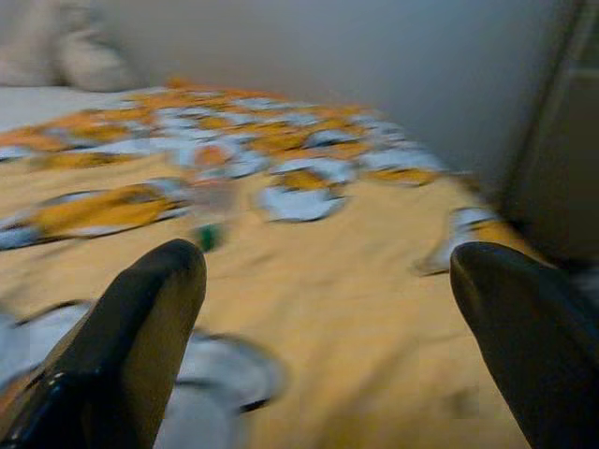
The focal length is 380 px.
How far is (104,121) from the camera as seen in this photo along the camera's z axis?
82.9 centimetres

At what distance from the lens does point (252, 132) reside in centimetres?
82.3

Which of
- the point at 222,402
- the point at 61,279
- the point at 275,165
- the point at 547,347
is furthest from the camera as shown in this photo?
the point at 275,165

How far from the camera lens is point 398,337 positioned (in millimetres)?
308

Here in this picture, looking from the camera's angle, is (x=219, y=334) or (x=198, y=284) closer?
(x=198, y=284)

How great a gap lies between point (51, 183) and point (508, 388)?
548 mm

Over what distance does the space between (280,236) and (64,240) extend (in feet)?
0.707

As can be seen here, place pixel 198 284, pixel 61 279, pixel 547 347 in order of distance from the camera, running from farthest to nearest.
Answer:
1. pixel 61 279
2. pixel 198 284
3. pixel 547 347

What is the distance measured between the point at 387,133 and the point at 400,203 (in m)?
0.438

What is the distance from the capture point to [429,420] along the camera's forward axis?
27.5 centimetres

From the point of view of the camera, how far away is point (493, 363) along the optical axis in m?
0.086

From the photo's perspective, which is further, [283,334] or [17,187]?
[17,187]

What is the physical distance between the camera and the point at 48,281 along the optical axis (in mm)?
328

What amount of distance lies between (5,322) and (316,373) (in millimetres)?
246

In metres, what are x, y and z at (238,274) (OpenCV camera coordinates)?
(-0.058, 0.050, 0.353)

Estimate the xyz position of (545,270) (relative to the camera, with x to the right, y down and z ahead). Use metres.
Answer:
(0.050, 0.010, 0.077)

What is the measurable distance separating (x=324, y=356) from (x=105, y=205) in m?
0.304

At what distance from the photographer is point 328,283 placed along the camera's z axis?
0.354 meters

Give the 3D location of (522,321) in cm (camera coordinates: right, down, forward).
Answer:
(4.4, 2.0, 7.4)

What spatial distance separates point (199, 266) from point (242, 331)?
215mm

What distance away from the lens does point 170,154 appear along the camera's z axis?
630 millimetres

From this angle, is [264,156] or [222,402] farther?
[264,156]

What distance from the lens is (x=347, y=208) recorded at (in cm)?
48.7
